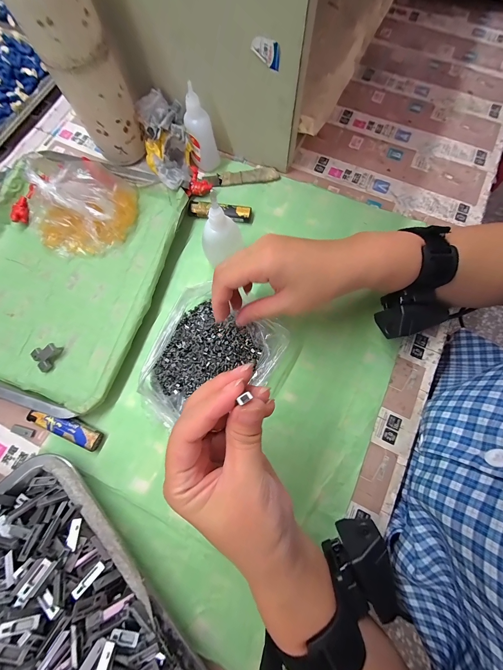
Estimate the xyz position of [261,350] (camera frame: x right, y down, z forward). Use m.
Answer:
(0.011, 0.017, 0.270)

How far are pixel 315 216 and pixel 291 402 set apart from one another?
0.764 ft

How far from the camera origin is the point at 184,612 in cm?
22.2

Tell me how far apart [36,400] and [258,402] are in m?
0.252

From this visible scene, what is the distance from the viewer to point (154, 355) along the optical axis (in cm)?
24.7

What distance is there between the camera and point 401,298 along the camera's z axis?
244 millimetres

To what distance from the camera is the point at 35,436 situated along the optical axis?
0.873ft

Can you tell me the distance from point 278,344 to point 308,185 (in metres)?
0.221

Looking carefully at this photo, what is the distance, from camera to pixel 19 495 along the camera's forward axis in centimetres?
24.2

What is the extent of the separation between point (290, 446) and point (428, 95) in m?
0.511

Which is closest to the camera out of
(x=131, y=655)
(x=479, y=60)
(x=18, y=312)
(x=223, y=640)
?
(x=131, y=655)

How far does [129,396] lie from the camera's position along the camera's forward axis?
0.906 ft

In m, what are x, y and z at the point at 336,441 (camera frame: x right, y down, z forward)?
(0.085, 0.107, 0.257)

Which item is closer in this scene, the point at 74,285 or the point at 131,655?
the point at 131,655

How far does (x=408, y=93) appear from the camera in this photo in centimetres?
36.7

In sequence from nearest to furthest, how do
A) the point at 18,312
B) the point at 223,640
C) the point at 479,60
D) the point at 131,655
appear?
the point at 131,655 < the point at 223,640 < the point at 18,312 < the point at 479,60

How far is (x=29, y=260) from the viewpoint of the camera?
1.050 ft

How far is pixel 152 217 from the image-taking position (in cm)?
33.0

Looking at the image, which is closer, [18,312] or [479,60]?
[18,312]

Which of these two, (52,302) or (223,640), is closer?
(223,640)

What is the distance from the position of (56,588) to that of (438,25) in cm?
81.0

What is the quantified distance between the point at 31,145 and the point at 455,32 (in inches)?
25.32

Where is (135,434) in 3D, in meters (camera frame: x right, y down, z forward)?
(-0.121, 0.105, 0.268)
